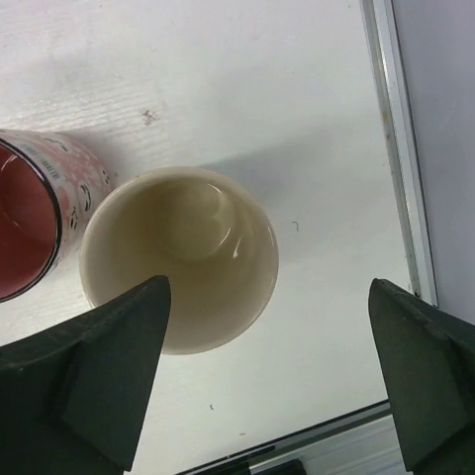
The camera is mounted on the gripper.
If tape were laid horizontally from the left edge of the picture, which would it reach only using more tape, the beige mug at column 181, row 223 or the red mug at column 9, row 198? The beige mug
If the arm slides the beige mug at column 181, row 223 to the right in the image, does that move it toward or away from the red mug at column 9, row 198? Away from
